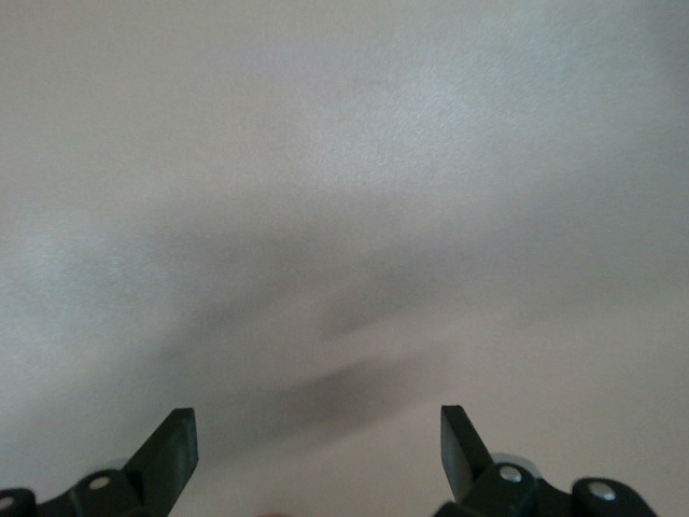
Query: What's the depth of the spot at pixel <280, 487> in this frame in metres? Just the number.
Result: 0.238
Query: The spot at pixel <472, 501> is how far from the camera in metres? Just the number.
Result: 0.091
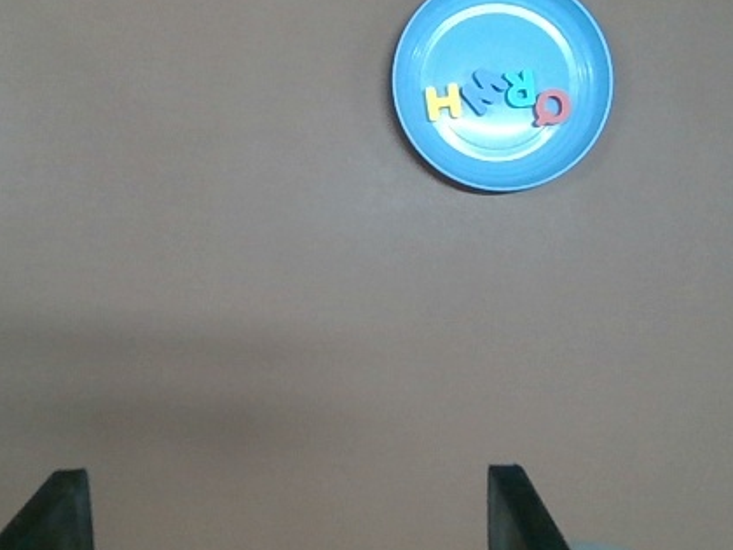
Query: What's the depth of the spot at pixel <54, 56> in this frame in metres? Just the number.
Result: 0.601
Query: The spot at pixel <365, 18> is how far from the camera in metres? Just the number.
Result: 0.612
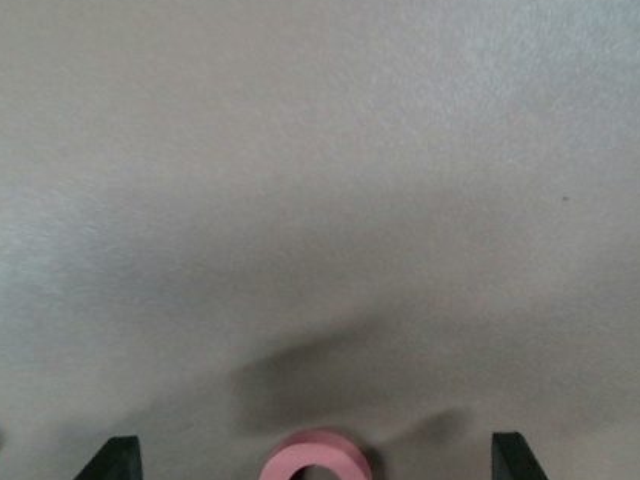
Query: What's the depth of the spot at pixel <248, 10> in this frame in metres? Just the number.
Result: 0.164
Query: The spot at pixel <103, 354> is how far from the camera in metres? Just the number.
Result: 0.183
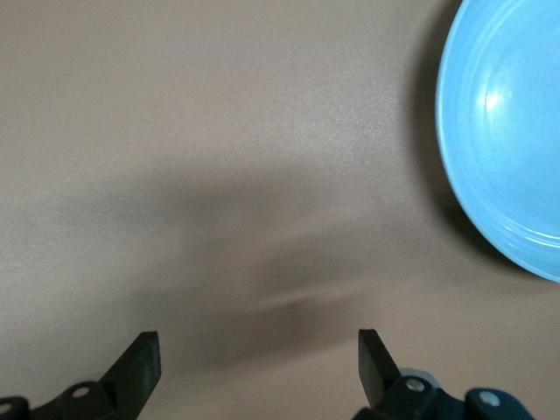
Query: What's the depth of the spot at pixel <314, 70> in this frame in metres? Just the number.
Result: 0.185
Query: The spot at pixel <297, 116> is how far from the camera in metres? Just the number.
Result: 0.189
